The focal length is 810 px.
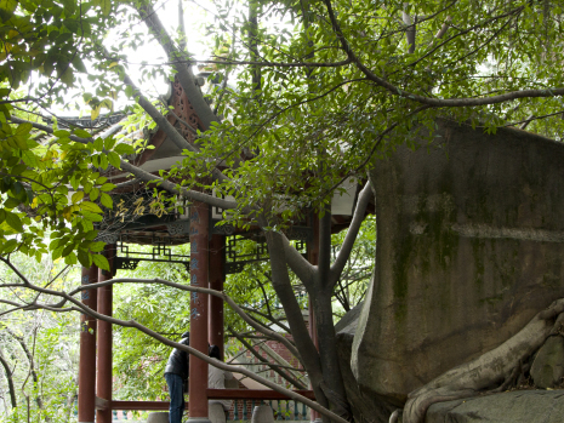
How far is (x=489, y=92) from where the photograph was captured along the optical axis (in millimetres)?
6300

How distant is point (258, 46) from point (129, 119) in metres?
2.97

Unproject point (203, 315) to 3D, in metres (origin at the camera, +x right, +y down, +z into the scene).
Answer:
(-0.94, 1.24, 9.52)

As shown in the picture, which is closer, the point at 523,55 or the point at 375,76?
the point at 375,76

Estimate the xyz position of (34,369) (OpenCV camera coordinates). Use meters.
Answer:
(-4.55, 2.90, 14.70)

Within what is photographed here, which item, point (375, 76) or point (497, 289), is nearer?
point (375, 76)

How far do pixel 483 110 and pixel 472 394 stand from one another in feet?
6.91

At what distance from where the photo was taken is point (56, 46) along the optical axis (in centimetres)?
323

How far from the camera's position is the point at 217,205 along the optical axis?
7.18m

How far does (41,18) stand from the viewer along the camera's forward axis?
3221 millimetres

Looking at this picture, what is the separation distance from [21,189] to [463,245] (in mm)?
4086

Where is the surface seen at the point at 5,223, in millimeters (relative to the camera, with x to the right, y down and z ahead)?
(-1236, 55, 3597)

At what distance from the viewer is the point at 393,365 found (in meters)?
6.30

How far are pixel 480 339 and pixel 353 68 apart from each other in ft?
7.68

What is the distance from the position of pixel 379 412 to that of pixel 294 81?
3054 millimetres

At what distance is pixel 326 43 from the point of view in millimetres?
5877

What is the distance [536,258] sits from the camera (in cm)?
651

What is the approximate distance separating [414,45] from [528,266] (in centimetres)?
217

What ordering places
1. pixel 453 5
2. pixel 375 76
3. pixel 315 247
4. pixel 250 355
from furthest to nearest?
pixel 250 355, pixel 315 247, pixel 453 5, pixel 375 76

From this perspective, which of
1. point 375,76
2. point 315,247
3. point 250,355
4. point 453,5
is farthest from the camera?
point 250,355

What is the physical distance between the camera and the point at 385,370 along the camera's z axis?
632 centimetres

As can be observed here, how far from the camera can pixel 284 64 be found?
5332 millimetres
